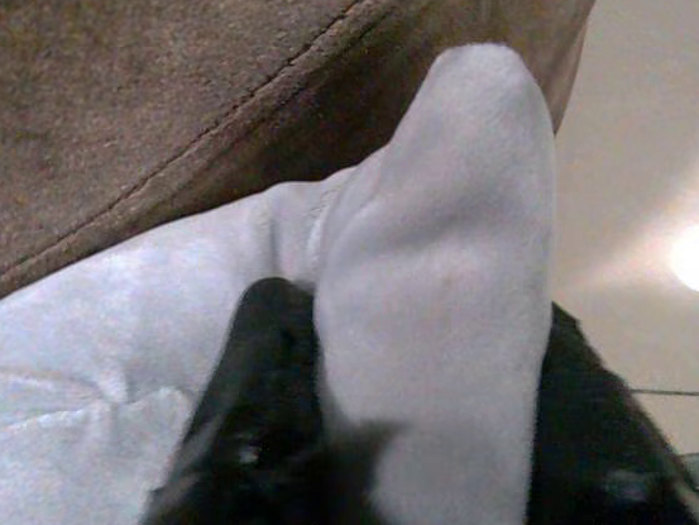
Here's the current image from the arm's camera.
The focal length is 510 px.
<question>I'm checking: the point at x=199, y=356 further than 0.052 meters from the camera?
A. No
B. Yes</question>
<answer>B. Yes</answer>
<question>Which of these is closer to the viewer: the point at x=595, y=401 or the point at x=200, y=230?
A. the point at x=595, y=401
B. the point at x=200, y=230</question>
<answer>A. the point at x=595, y=401</answer>
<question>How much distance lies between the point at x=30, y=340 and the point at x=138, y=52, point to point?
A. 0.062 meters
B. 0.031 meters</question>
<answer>A. 0.062 meters</answer>
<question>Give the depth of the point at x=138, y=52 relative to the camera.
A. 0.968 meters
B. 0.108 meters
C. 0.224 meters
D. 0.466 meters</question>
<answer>B. 0.108 meters</answer>
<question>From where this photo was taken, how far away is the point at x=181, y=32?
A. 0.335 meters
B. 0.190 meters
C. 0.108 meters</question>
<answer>C. 0.108 meters</answer>
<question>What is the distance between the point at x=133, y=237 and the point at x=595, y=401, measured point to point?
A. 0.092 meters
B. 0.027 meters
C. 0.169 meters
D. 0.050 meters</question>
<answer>A. 0.092 meters</answer>
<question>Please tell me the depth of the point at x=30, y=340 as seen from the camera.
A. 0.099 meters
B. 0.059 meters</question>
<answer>A. 0.099 meters</answer>
